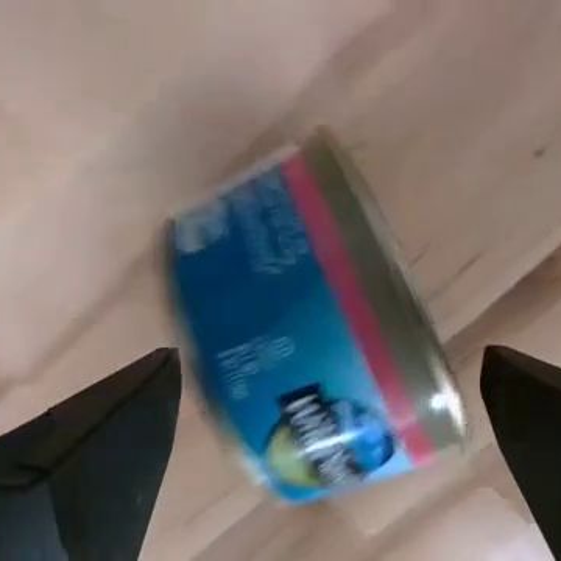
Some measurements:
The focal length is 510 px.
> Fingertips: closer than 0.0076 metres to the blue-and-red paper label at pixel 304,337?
no
